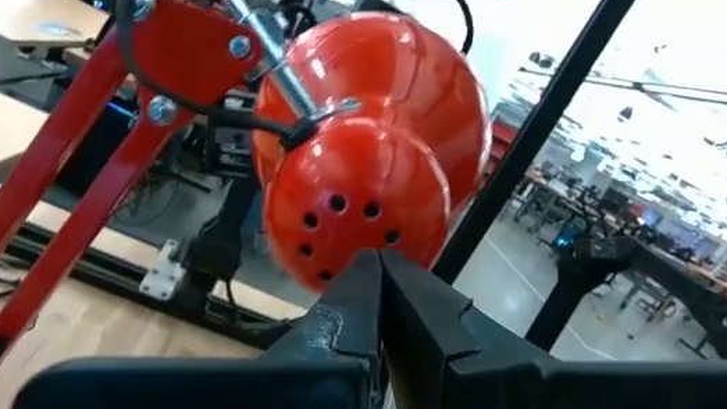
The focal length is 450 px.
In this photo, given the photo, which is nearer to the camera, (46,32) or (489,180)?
(489,180)

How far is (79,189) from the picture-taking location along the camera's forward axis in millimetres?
2308

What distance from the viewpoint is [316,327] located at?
0.218 feet

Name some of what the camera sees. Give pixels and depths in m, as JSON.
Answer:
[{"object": "red shade", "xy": [367, 160], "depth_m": 0.123}]

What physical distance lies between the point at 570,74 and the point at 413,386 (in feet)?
2.289

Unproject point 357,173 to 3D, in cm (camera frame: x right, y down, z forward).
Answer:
(-0.2, -0.9, 12.2)

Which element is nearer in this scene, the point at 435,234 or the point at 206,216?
the point at 435,234

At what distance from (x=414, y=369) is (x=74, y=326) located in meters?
0.692

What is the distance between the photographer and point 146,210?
2.558 metres

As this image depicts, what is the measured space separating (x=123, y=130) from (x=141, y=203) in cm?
51.8

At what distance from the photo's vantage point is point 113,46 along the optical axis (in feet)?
0.431

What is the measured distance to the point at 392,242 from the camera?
0.414 ft

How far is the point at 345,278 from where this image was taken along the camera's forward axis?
0.086 meters

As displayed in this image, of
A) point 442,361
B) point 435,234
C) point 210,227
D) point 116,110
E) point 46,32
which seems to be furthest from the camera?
point 116,110

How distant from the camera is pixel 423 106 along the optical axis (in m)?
0.161

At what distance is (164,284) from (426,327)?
77.5 centimetres

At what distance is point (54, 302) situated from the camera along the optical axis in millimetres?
630

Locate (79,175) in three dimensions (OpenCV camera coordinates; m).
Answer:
(-1.507, -0.150, 2.300)
